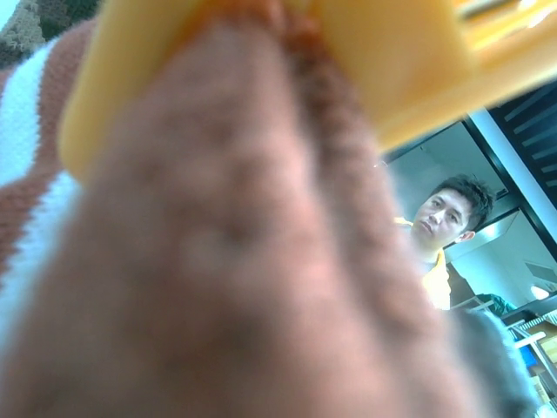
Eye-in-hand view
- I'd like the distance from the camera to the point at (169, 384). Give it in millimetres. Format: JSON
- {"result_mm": 30}
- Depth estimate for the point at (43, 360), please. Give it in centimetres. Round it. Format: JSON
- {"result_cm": 3}
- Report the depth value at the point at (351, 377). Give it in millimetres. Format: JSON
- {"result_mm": 30}
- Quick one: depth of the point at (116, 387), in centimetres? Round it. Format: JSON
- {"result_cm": 3}
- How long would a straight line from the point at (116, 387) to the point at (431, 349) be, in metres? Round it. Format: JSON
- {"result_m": 0.03}
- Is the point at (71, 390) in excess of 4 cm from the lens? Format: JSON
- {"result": false}
